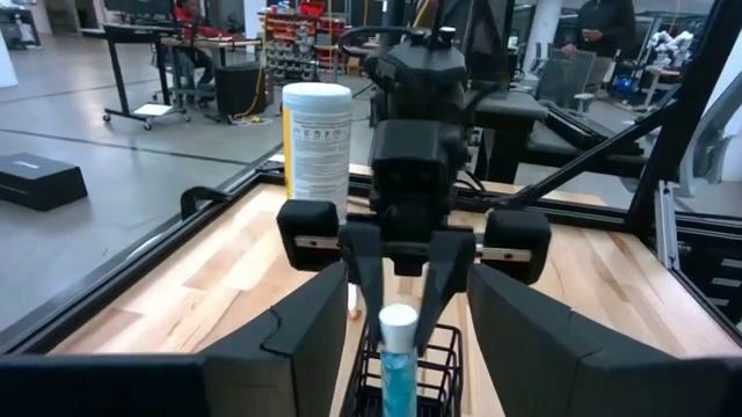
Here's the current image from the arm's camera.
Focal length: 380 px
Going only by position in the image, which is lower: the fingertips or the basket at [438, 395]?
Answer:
The basket at [438, 395] is lower in the image.
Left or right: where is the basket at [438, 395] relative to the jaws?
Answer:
The answer is right.
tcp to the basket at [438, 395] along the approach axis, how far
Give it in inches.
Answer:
About 6.1 inches along the axis.
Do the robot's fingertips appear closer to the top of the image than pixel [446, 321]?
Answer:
Yes.
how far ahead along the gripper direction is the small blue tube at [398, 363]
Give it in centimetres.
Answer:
The small blue tube at [398, 363] is 7.0 centimetres ahead.
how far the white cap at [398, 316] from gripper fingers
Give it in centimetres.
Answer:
About 10.3 centimetres from the white cap at [398, 316].
